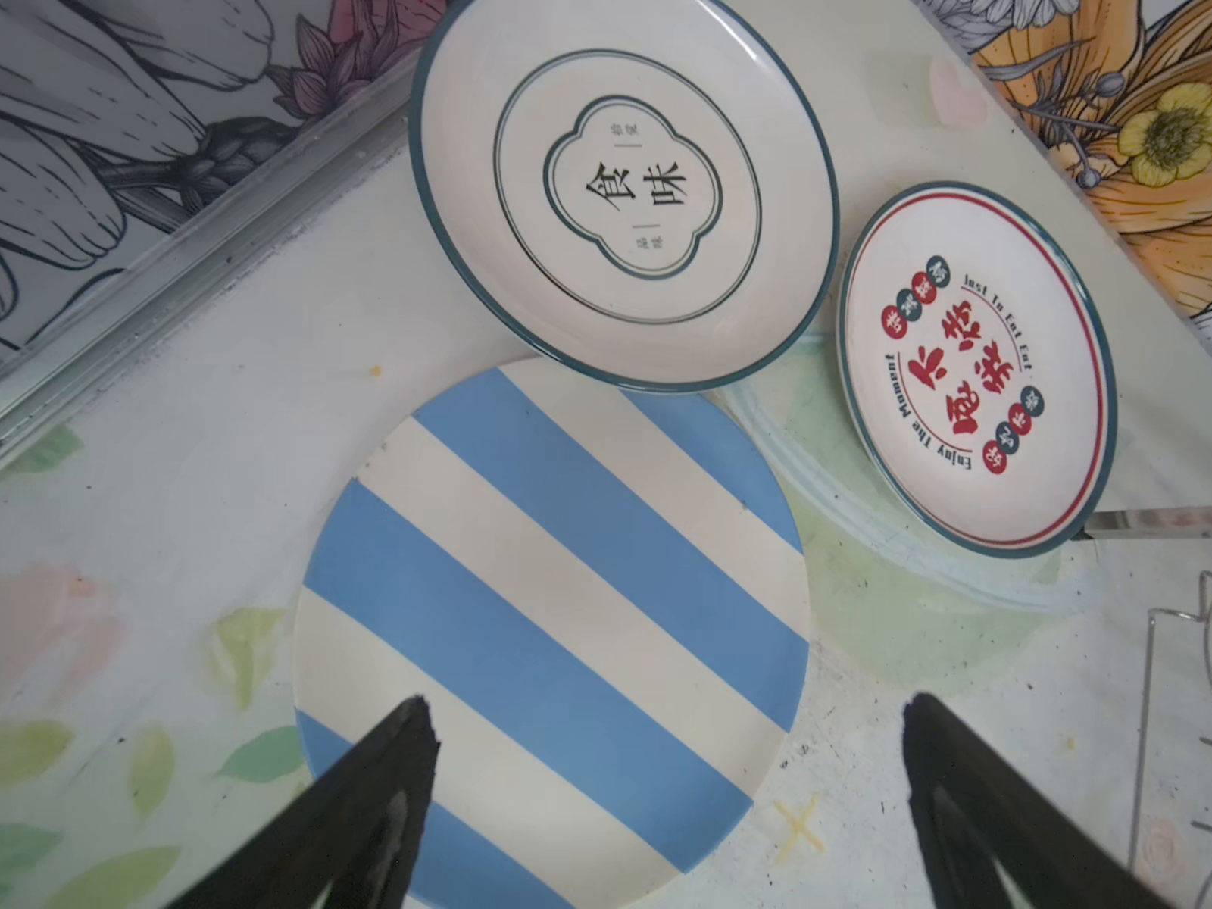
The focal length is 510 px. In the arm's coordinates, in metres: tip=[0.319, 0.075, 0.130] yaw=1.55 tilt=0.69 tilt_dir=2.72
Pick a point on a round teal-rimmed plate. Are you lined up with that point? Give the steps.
Round teal-rimmed plate: at (622, 162)
Going straight down, the gripper lands at: (586, 620)
Gap right in the picture ~ 0.013 m
Gap up in the picture ~ 0.195 m
Picture right, in the arm's axes = (cos(yaw), sin(yaw)) = (cos(1.55), sin(1.55)) = (0.021, 1.000)
Picture up, in the arm's axes = (-sin(yaw), cos(yaw)) = (-1.000, 0.021)
Move = gap right * picture right + gap up * picture up = 0.013 * (0.021, 1.000) + 0.195 * (-1.000, 0.021) = (-0.195, 0.017) m
Goal = tip + move = (0.319, 0.075) + (-0.195, 0.017) = (0.124, 0.092) m
Distance to move = sqrt((-0.195)**2 + 0.017**2) = 0.196 m
Lined up (within 0.02 m)? 0.196 >= 0.02, so no
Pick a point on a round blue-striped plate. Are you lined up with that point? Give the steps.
Round blue-striped plate: at (556, 573)
Going straight down, the gripper lands at: (586, 620)
Gap right in the picture ~ -0.012 m
Gap up in the picture ~ 0.019 m
Picture right, in the arm's axes = (cos(yaw), sin(yaw)) = (cos(1.55), sin(1.55)) = (0.021, 1.000)
Picture up, in the arm's axes = (-sin(yaw), cos(yaw)) = (-1.000, 0.021)
Move = gap right * picture right + gap up * picture up = -0.012 * (0.021, 1.000) + 0.019 * (-1.000, 0.021) = (-0.019, -0.012) m
Goal = tip + move = (0.319, 0.075) + (-0.019, -0.012) = (0.300, 0.063) m
Distance to move = sqrt((-0.019)**2 + (-0.012)**2) = 0.022 m
Lined up (within 0.02 m)? 0.022 >= 0.02, so no
